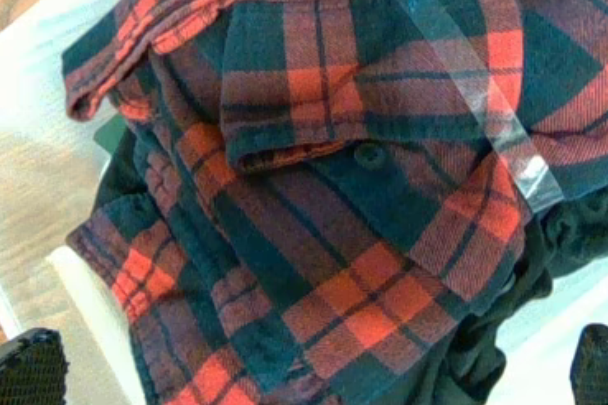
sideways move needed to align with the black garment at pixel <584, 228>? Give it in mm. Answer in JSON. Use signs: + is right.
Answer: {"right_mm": 110}
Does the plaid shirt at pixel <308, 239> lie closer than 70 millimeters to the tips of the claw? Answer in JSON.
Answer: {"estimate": false}
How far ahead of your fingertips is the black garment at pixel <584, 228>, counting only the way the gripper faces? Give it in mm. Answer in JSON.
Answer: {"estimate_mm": 108}
